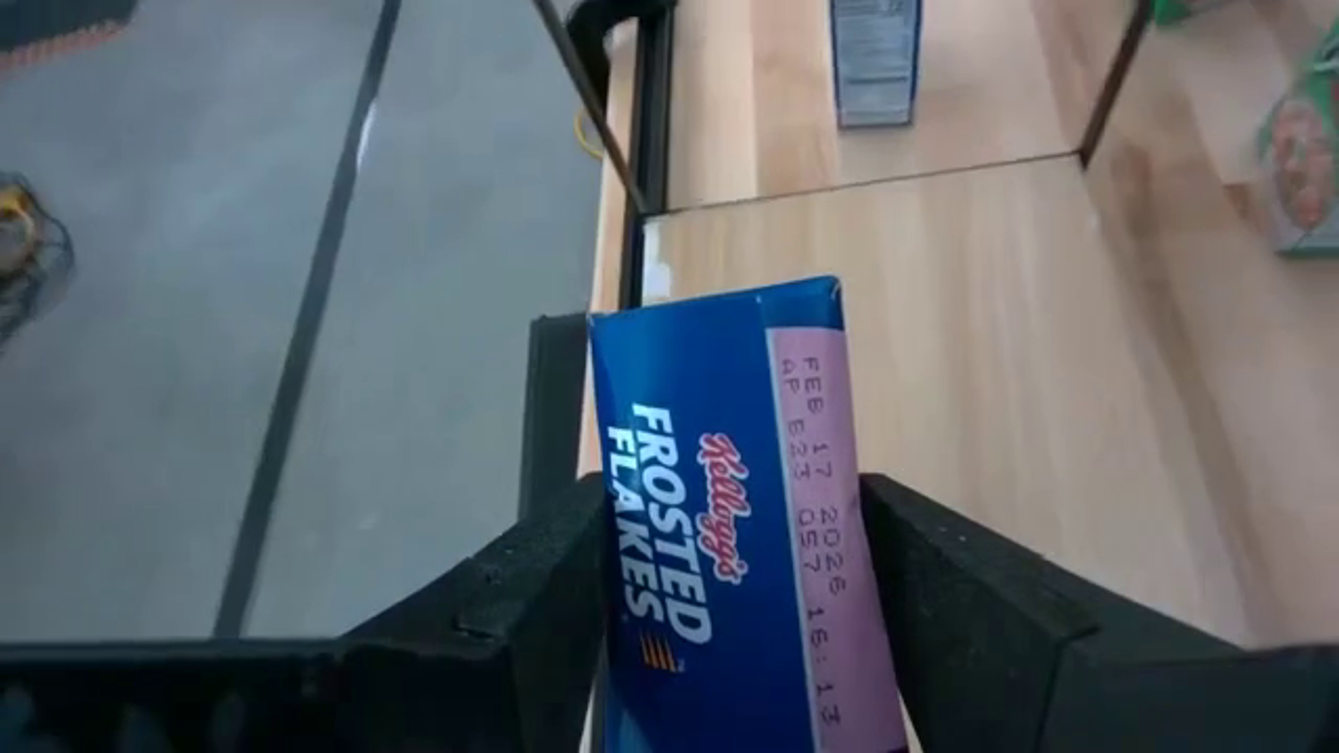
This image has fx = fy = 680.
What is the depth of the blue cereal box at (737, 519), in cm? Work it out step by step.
Physical span ≈ 3.2 cm
Edge pixels: (612, 524), (859, 515)
Span in pixels = sqrt((859 - 612)^2 + (524 - 515)^2) = 247 px
Depth = focal length * physical span / span in pixels = 680 * 3.2 / 247 = 8.8 cm
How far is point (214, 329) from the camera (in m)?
1.708
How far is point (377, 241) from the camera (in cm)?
167.6
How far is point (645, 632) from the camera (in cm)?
8.7
